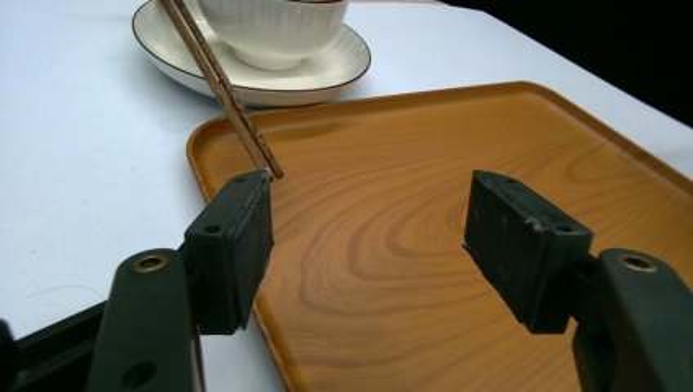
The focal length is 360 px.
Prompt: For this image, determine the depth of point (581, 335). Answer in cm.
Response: 7.2 centimeters

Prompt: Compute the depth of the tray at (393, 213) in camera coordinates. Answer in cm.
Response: 20.8 centimeters

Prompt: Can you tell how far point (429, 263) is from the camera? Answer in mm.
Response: 187 millimeters

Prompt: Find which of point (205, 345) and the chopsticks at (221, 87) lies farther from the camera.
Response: the chopsticks at (221, 87)

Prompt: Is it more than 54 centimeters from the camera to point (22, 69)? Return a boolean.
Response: false

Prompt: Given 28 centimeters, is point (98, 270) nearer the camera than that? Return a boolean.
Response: true

